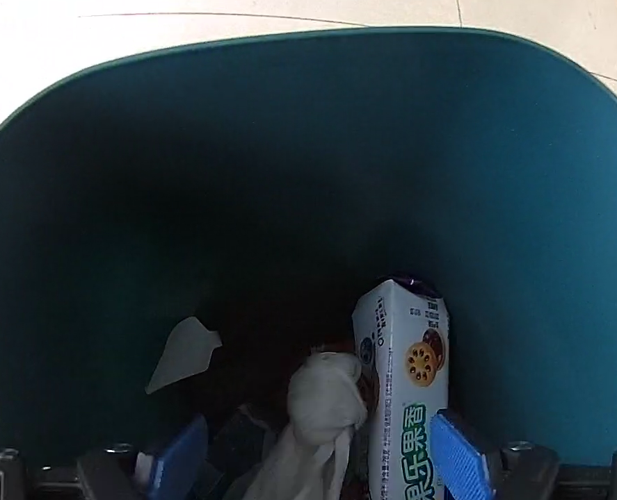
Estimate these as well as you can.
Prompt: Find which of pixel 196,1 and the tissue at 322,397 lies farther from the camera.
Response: pixel 196,1

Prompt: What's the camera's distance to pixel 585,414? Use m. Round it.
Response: ~0.20 metres

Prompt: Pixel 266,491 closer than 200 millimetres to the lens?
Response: no

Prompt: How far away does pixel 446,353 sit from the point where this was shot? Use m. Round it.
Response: ~0.32 metres

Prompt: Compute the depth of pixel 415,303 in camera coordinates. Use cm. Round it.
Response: ~33 centimetres

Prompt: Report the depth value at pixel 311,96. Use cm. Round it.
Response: ~18 centimetres

